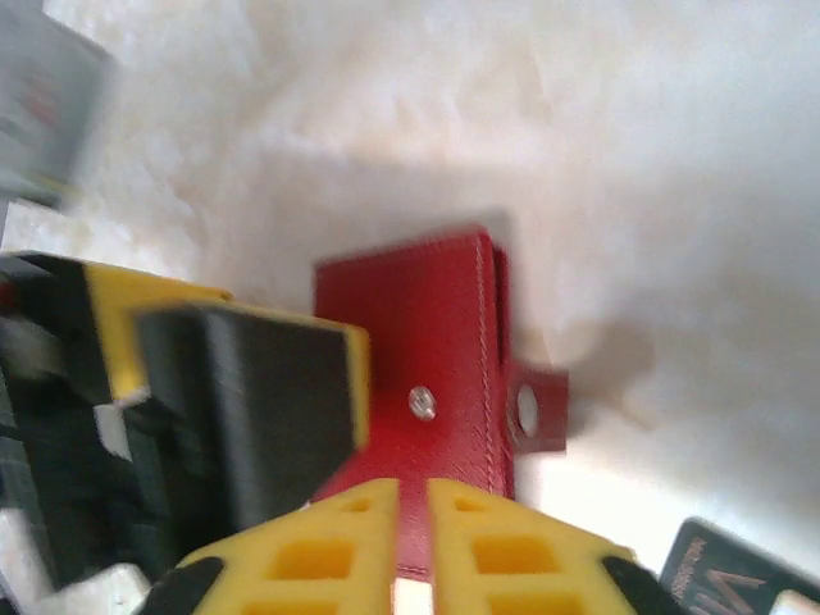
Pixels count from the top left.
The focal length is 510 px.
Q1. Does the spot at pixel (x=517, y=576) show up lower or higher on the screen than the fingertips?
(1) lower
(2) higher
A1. 1

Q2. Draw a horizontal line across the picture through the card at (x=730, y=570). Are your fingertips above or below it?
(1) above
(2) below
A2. 1

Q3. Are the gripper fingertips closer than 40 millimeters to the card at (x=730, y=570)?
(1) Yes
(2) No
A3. 2

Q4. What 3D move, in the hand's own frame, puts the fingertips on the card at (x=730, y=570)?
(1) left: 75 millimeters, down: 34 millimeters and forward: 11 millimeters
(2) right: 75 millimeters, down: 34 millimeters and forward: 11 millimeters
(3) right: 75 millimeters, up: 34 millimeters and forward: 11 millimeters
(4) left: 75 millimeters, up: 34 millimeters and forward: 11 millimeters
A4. 2

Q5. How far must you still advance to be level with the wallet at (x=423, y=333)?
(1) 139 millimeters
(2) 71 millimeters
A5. 2

